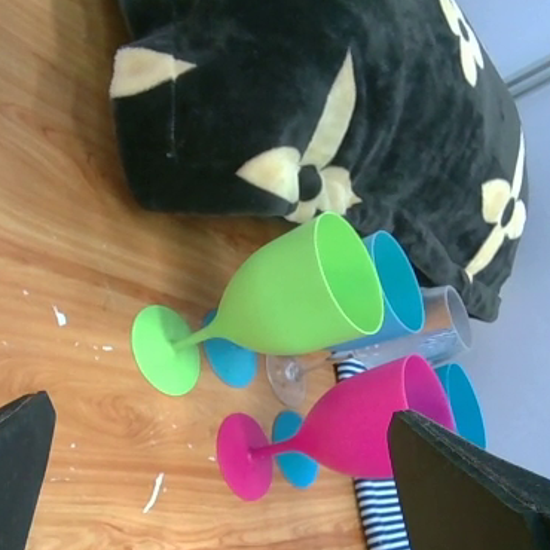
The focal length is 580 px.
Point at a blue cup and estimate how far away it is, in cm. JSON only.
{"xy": [396, 272], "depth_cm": 46.5}
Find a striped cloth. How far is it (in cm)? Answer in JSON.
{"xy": [379, 507], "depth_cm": 63.1}
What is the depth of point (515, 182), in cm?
67.6
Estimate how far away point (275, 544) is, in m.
0.49
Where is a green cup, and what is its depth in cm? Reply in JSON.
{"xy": [306, 295], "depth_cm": 34.1}
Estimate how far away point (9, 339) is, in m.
0.35
